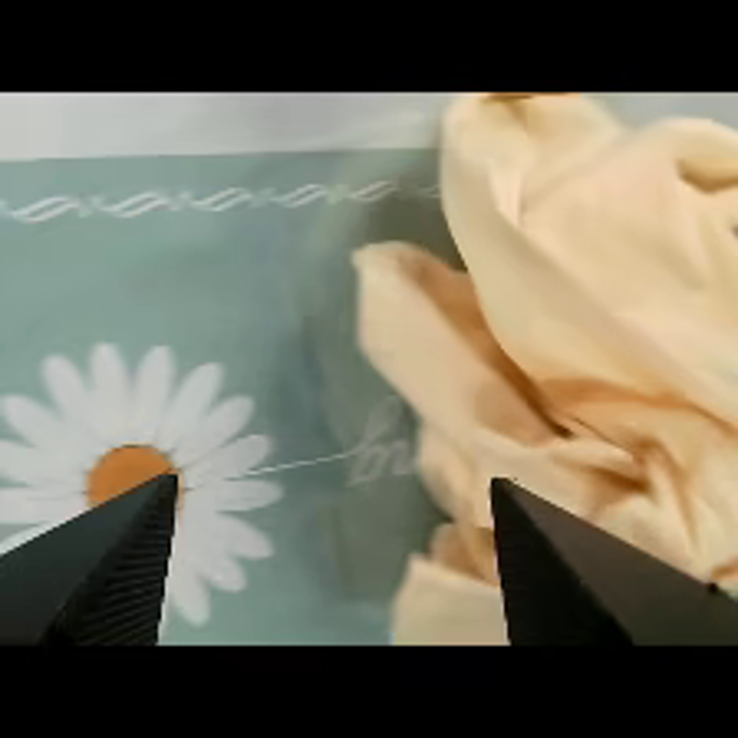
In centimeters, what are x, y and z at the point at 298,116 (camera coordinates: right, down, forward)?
(-2.0, -11.3, 33.8)

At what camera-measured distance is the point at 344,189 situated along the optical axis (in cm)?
34.6

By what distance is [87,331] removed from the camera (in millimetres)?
305

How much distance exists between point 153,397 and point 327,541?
0.100 m

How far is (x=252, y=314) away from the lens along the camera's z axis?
13.02 inches

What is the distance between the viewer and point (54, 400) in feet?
0.986

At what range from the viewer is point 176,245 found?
1.042 feet

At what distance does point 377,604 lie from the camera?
1.177 ft

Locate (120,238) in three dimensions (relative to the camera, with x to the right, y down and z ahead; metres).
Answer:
(-0.087, -0.056, 0.309)

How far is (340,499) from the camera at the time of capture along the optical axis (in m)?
0.349

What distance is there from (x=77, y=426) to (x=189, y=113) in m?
0.133

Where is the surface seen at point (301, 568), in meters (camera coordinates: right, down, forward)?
(-0.018, 0.081, 0.343)

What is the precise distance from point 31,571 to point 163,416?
23.5cm

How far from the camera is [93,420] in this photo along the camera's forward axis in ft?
1.006

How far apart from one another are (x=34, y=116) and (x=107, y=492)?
14.5 cm

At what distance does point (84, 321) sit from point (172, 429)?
55mm

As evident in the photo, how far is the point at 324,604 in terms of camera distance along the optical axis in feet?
1.144

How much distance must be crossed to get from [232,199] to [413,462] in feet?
0.464
